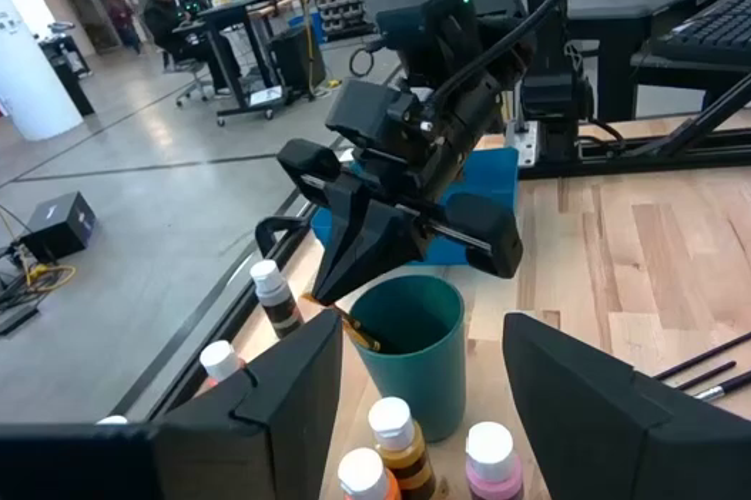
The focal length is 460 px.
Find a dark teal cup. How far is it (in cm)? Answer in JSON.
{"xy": [408, 311], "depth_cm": 37.6}
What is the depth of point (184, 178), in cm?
345.3
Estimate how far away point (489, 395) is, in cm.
40.3
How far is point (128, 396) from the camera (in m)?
1.755
